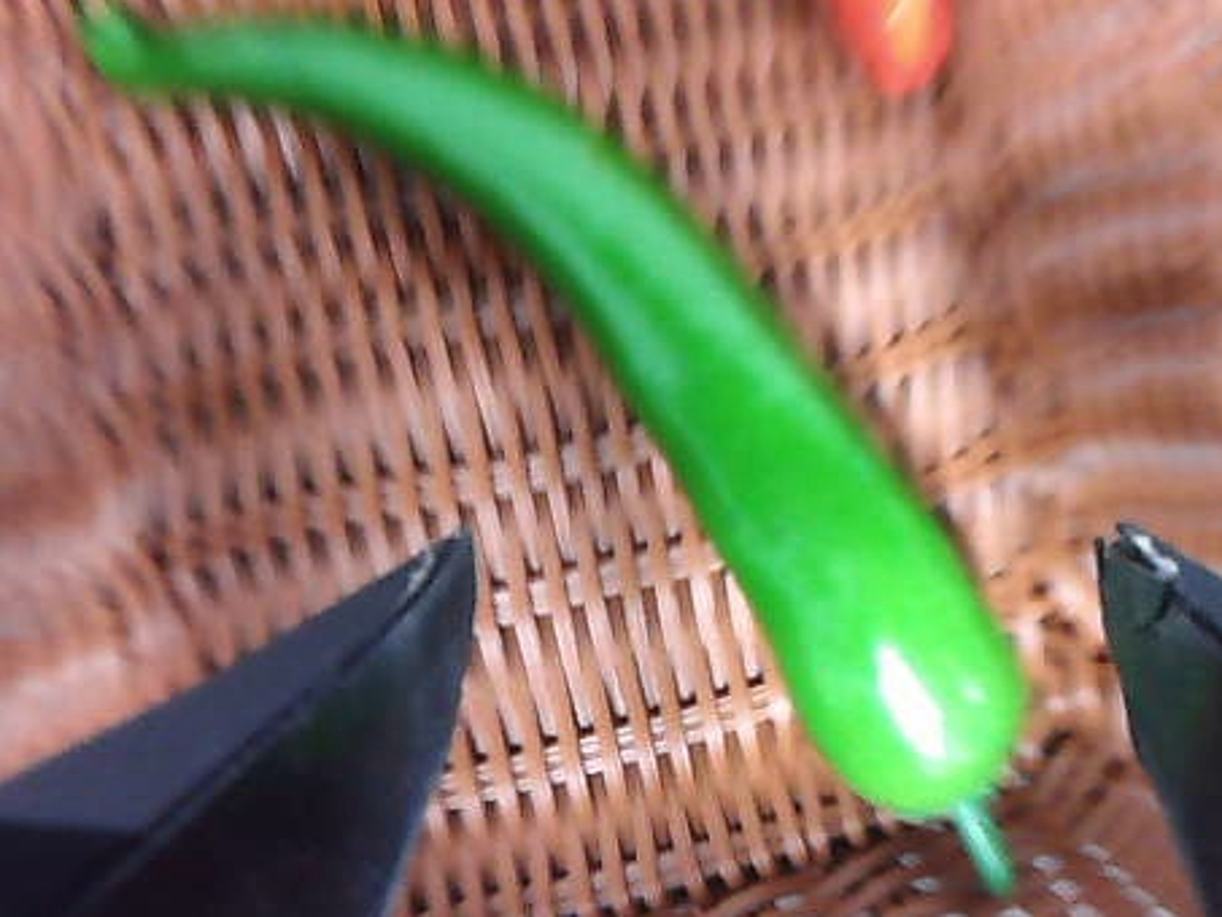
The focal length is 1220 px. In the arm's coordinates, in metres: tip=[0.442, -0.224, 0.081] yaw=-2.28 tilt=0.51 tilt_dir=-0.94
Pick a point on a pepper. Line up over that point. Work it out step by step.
Pepper: at (697, 376)
Where the gripper would land: (764, 557)
Error right in the picture ~ -0.009 m
Error up in the picture ~ 0.024 m
Picture right, in the arm's axes = (cos(yaw), sin(yaw)) = (cos(-2.28), sin(-2.28)) = (-0.651, -0.759)
Picture up, in the arm's axes = (-sin(yaw), cos(yaw)) = (0.759, -0.651)
Move = error right * picture right + error up * picture up = -0.009 * (-0.651, -0.759) + 0.024 * (0.759, -0.651) = (0.024, -0.009) m
New position = tip + move = (0.442, -0.224) + (0.024, -0.009) = (0.466, -0.233) m
Length of the move = sqrt(0.024**2 + (-0.009)**2) = 0.026 m
Lined up already (within 0.02 m)? 0.026 >= 0.02, so no
